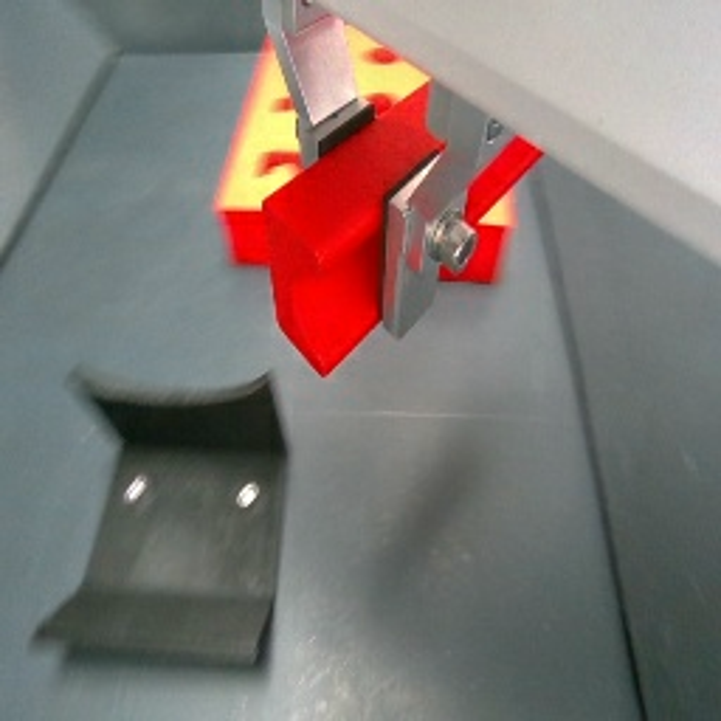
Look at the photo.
Does the point at (88, 181) or the point at (52, 412) sit farther from the camera?
the point at (88, 181)
Let me know the depth of the point at (322, 153).
138 mm
Okay, how far behind the point at (187, 525) does the point at (161, 232) sit?
131 mm
Tell me the distance between the point at (322, 153) and the point at (52, 412).
301 mm
Tell me: the point at (181, 111) or the point at (297, 373), which is nearer the camera?
the point at (297, 373)
Estimate the distance that separates the point at (181, 111) and the point at (187, 525).
377 mm
